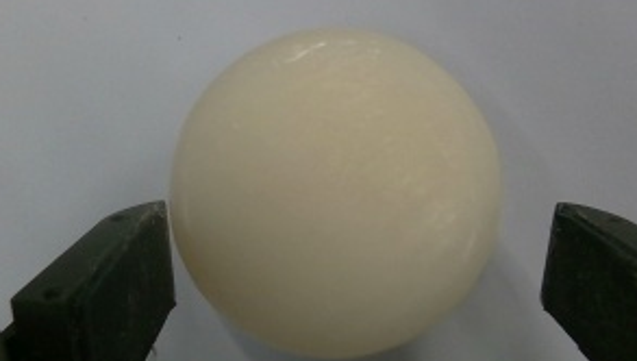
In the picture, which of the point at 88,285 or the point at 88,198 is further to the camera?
the point at 88,198

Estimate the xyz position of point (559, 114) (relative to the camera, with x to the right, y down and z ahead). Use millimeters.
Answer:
(61, -17, 120)

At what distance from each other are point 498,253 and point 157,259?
80 mm

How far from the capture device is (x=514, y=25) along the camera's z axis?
0.406 ft

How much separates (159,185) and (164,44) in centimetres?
3.8

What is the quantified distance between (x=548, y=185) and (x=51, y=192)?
0.417 ft

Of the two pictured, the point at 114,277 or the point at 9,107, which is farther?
the point at 9,107

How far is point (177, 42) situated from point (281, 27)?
0.028 m

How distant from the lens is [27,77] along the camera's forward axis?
126 millimetres

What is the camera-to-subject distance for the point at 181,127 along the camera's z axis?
123 mm

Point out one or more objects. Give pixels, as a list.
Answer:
- ball (335, 192)

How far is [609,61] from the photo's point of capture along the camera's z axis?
0.122 m

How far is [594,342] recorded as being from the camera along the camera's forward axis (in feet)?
0.256

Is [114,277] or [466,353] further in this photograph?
[466,353]

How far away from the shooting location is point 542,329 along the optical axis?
0.113m

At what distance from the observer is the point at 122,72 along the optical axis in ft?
0.412

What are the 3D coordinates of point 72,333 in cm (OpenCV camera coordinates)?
(-3.2, 2.0, 6.0)

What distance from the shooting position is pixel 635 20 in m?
0.123
